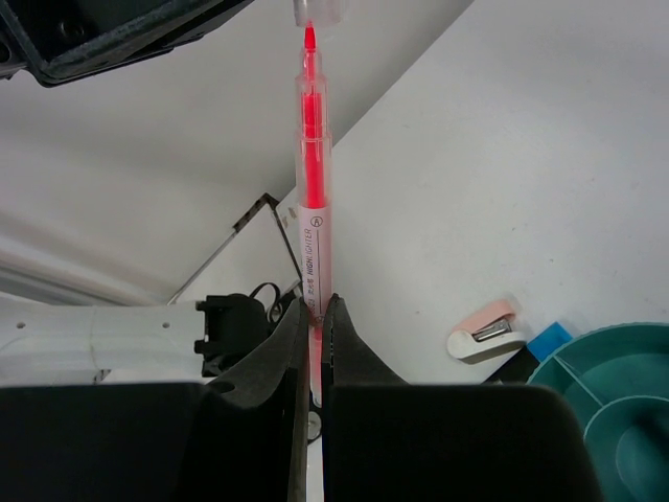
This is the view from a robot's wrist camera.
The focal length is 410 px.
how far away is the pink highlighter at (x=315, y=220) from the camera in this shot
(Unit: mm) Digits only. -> 113
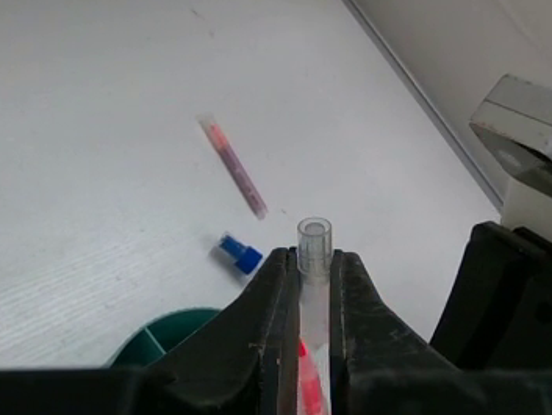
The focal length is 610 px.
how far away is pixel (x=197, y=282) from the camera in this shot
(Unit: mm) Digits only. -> 542
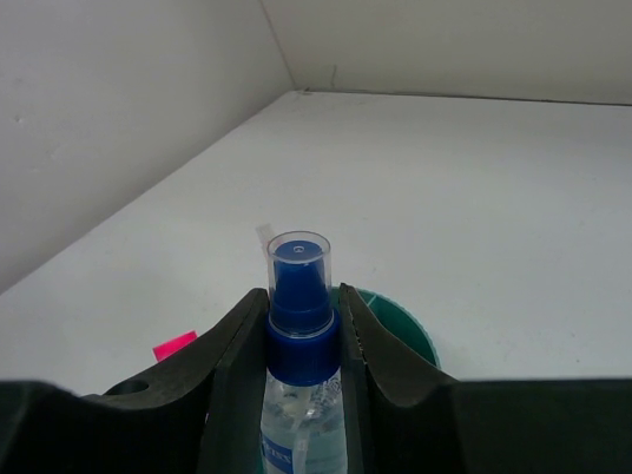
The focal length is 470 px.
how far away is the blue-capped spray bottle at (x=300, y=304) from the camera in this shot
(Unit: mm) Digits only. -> 124
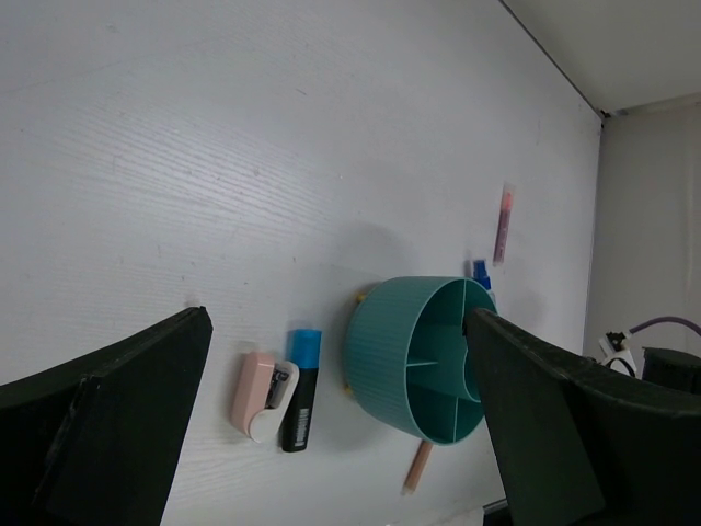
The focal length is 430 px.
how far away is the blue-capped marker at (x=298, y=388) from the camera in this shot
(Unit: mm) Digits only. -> 366
